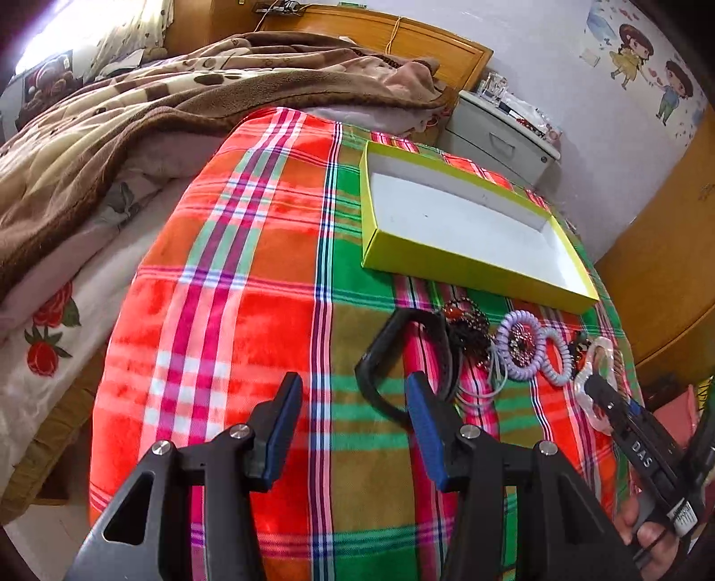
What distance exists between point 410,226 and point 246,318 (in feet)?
0.503

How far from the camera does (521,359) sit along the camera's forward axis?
17.6cm

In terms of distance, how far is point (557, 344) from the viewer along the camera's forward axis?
19.6 centimetres

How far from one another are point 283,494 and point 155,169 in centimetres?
40.2

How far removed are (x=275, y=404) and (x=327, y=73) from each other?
63.3 cm

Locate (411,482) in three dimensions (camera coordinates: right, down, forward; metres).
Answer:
(0.030, 0.089, 0.117)

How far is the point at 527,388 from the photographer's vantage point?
168 mm

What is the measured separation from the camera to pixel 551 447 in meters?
0.062

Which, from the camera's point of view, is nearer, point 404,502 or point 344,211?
point 404,502

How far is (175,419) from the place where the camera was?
102 millimetres

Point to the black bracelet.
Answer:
(384, 353)

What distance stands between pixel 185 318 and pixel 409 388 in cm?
11.9

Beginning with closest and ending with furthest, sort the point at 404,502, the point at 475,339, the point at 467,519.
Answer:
the point at 467,519 → the point at 404,502 → the point at 475,339

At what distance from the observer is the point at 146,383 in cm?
10.5

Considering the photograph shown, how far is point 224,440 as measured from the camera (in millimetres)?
69

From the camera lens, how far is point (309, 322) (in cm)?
15.0

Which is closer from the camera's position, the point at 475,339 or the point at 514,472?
the point at 514,472

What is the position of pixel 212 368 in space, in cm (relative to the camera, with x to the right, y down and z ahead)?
(-7.0, 3.0, 12.1)
